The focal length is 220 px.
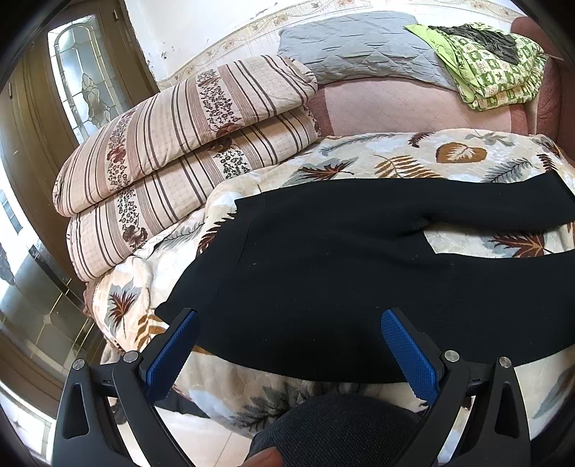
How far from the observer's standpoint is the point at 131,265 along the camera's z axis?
399mm

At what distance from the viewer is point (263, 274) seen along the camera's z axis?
0.773ft

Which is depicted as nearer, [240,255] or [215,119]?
[240,255]

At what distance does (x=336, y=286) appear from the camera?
0.195 meters

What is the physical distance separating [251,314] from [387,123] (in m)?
0.656

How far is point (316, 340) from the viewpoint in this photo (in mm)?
169

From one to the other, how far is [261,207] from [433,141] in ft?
1.466

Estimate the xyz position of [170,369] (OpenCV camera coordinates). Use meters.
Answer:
(-0.049, 0.051, 0.070)

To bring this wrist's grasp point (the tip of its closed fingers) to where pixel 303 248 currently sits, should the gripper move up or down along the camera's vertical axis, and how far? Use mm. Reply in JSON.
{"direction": "up", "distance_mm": 31}

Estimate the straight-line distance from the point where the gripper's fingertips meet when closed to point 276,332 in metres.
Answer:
0.070

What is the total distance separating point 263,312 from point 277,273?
4.5 centimetres

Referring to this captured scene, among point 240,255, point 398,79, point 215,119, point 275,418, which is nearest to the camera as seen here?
point 275,418

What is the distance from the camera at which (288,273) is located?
0.224 meters

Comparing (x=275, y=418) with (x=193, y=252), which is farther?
(x=193, y=252)

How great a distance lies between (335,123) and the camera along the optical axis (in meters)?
0.633

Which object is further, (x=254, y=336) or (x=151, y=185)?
(x=151, y=185)

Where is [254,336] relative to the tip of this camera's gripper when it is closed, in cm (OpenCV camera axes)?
(-3.3, 5.0, 5.8)

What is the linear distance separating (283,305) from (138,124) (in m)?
0.556

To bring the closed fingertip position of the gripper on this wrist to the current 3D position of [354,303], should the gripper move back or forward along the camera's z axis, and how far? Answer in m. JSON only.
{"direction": "forward", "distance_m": 0.048}

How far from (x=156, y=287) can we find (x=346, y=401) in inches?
12.75

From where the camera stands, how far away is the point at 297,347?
171 millimetres

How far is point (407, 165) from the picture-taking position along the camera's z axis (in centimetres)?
35.5

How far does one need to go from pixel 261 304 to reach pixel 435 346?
0.166 metres

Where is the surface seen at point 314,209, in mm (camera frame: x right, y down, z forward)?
(32, -45, 287)

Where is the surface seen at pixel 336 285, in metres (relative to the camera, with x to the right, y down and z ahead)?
(0.042, 0.038, 0.195)

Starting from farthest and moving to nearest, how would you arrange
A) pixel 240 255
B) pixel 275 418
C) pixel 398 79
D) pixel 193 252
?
pixel 398 79, pixel 193 252, pixel 240 255, pixel 275 418

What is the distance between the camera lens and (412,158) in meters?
0.369
